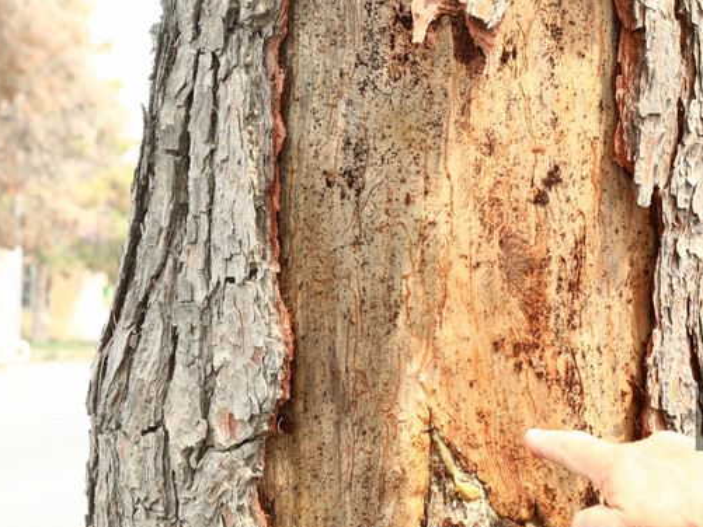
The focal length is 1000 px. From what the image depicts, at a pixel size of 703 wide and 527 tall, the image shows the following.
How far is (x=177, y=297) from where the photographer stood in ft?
5.58

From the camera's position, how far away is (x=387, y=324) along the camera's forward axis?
5.46ft

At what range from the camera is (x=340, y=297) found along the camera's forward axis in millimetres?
1691

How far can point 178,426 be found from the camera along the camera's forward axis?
65.9 inches

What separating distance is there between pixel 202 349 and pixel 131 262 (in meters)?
0.24

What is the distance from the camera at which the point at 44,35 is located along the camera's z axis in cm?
1824

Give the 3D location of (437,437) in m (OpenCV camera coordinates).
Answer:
(0.14, 0.29, 1.66)

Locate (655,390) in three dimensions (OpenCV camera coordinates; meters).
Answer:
(0.51, 0.21, 1.66)

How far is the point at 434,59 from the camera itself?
1.63 m

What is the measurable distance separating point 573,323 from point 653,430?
0.23 metres

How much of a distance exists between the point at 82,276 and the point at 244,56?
139ft

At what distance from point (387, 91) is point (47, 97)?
1887cm

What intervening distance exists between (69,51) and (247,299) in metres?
19.1

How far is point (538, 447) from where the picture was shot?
1.53m

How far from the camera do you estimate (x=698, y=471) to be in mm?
1445

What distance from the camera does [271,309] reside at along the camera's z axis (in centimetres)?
166

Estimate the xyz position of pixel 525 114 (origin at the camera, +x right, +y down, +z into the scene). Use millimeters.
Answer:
(284, -244, 1622)

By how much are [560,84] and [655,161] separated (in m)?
0.20
